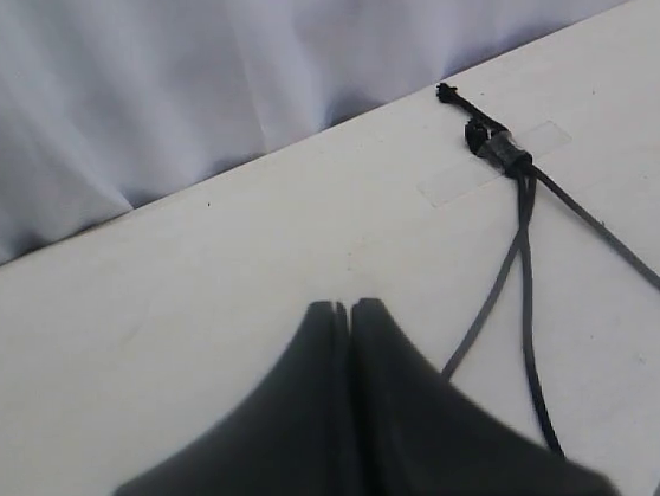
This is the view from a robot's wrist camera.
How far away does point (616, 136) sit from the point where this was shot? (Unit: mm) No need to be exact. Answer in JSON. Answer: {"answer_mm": 500}
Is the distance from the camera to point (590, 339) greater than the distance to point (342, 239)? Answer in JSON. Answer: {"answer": false}
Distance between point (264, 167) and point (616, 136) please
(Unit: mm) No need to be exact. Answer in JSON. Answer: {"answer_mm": 314}
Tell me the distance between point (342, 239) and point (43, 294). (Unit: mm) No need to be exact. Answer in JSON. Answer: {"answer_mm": 248}
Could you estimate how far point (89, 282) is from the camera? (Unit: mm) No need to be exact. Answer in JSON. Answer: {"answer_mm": 489}
